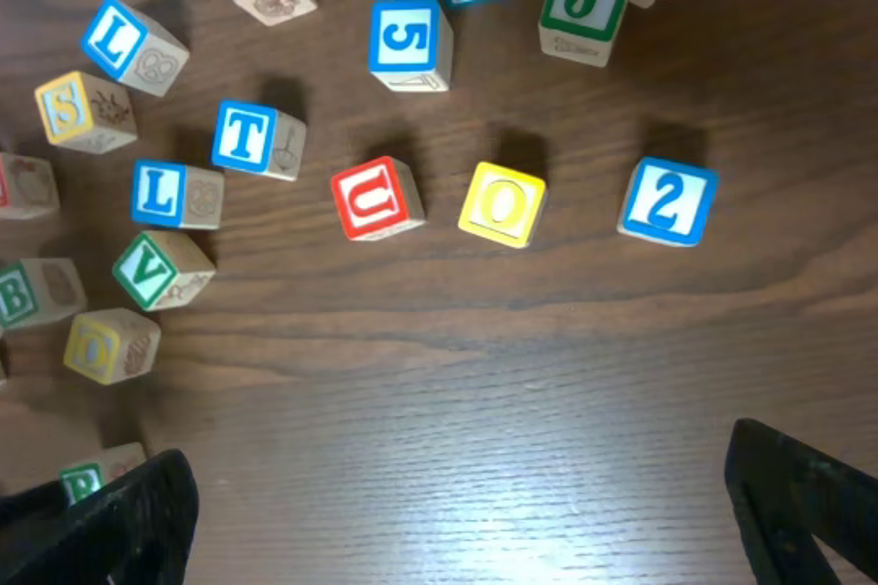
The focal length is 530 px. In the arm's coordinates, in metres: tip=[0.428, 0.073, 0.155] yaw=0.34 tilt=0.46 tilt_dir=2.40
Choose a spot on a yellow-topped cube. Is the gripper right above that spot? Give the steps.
Yellow-topped cube: at (82, 103)
Spot straight below the gripper: (522, 355)
Gap right in the picture: about -0.217 m
Gap up in the picture: about 0.124 m
Picture right, in the arm's axes = (cos(yaw), sin(yaw)) = (cos(0.34), sin(0.34)) = (0.943, 0.333)
Picture up, in the arm's axes = (-sin(yaw), cos(yaw)) = (-0.333, 0.943)
Move = gap right * picture right + gap up * picture up = -0.217 * (0.943, 0.333) + 0.124 * (-0.333, 0.943) = (-0.246, 0.045) m
Target = tip + move = (0.428, 0.073) + (-0.246, 0.045) = (0.182, 0.118) m
Length of the move = sqrt((-0.246)^2 + 0.045^2) = 0.250 m
Lined up (within 0.02 m)? 0.250 >= 0.02, so no
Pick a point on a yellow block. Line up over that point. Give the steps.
Yellow block: at (504, 195)
Spot straight below the gripper: (522, 355)
Gap right in the picture: about -0.004 m
Gap up in the picture: about 0.072 m
Picture right, in the arm's axes = (cos(yaw), sin(yaw)) = (cos(0.34), sin(0.34)) = (0.943, 0.333)
Picture up, in the arm's axes = (-sin(yaw), cos(yaw)) = (-0.333, 0.943)
Move = gap right * picture right + gap up * picture up = -0.004 * (0.943, 0.333) + 0.072 * (-0.333, 0.943) = (-0.028, 0.067) m
Target = tip + move = (0.428, 0.073) + (-0.028, 0.067) = (0.400, 0.140) m
Length of the move = sqrt((-0.028)^2 + 0.067^2) = 0.073 m
Already lined up (within 0.02 m)? 0.073 >= 0.02, so no
